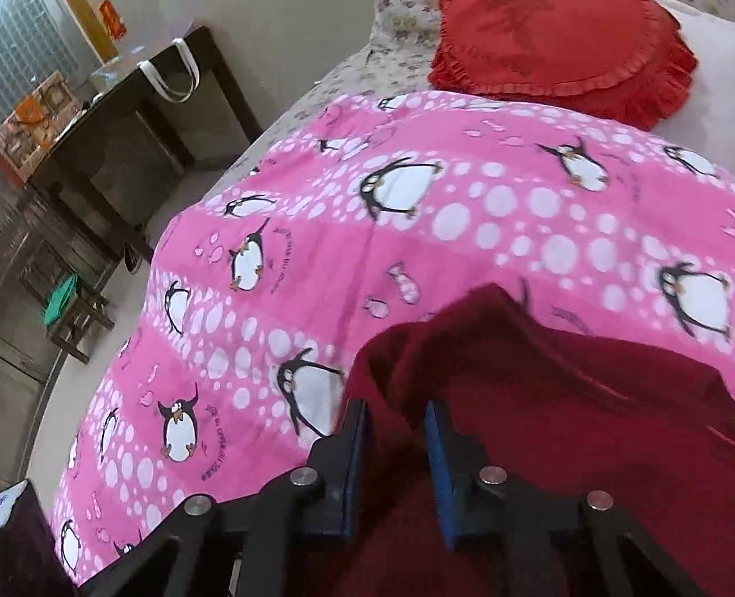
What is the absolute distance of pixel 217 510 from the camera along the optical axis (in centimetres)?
6.3

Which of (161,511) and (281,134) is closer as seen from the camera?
(161,511)

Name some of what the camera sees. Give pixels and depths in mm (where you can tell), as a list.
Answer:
- garment (585,428): 107 mm
- black box (11,552)
- white pillow (722,87)
- stool (68,308)
- dark wooden table (105,110)
- blanket (443,213): 188 mm

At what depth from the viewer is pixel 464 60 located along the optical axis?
43.2cm

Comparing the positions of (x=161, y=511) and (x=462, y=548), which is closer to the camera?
(x=462, y=548)

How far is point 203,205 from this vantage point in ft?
1.14

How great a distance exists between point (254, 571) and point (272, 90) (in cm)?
162.4

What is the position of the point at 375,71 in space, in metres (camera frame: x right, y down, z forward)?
(0.009, -0.451, 0.589)

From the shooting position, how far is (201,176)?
6.127 ft

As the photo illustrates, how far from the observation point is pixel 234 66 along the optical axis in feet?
4.01

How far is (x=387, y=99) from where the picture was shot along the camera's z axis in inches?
18.11

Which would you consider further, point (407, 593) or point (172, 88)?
point (172, 88)

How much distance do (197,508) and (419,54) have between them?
76.6cm

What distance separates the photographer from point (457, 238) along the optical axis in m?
0.18

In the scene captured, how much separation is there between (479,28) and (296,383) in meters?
0.54

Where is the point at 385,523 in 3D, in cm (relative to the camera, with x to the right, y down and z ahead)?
(0.6, 8.7, 11.6)

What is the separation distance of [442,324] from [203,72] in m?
1.64

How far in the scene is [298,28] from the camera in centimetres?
97.5
